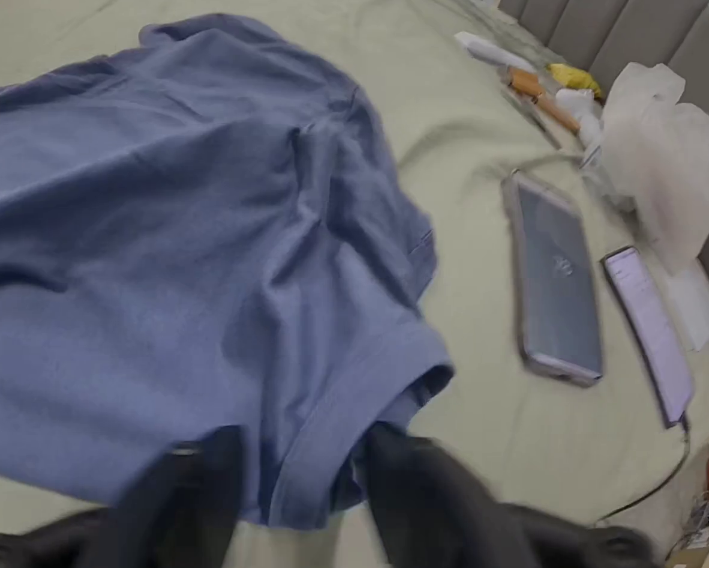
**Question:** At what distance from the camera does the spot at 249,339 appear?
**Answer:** Maybe 0.188 m.

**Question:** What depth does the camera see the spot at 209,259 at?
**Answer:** I'd say 0.207 m.

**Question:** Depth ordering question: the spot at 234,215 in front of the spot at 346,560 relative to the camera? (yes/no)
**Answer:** No

